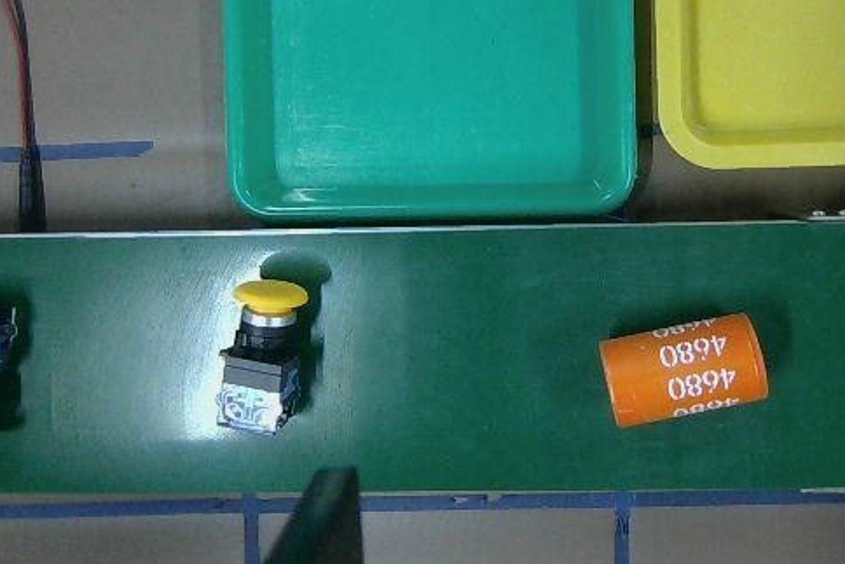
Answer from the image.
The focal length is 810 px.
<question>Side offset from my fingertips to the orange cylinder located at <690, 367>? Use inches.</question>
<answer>Right by 2.6 in</answer>
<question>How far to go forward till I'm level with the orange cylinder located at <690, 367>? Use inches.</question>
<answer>Roughly 10.4 in</answer>
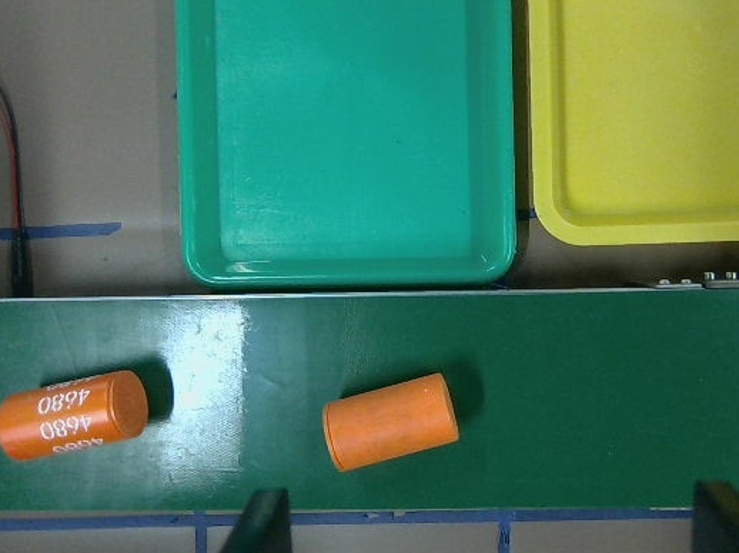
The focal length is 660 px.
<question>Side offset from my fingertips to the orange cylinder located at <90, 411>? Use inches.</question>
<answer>Left by 9.5 in</answer>
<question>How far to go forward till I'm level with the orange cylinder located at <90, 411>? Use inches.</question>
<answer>Roughly 10.5 in</answer>
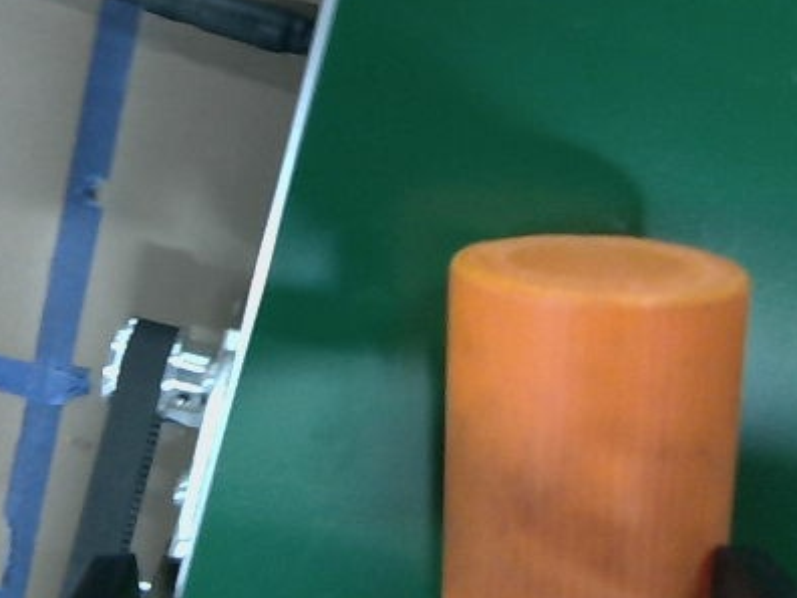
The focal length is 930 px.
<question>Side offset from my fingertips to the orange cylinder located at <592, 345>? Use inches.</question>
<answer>Right by 0.9 in</answer>
